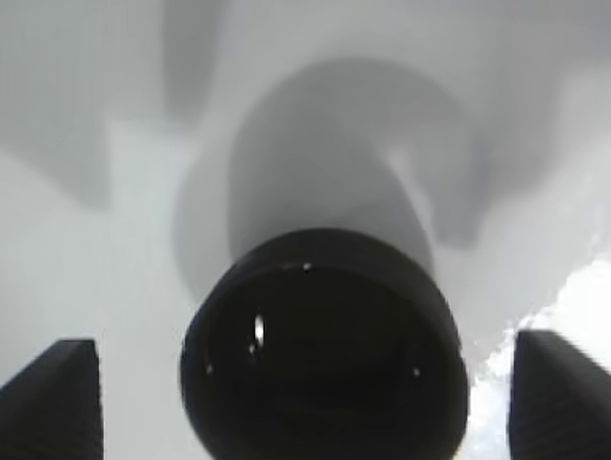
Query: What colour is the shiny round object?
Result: Black
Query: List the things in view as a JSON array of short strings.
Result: ["shiny black round object", "two dark gripper fingers", "pale grey surface", "shadows", "bright white patch"]
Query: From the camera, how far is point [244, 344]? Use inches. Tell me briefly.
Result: Its depth is about 6.8 inches.
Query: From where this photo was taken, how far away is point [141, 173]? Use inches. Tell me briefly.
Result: The depth is 6.9 inches.
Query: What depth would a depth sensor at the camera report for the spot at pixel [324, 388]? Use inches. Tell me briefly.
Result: Approximately 6.9 inches.
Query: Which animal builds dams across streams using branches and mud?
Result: The beaver
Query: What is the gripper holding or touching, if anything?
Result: Nothing
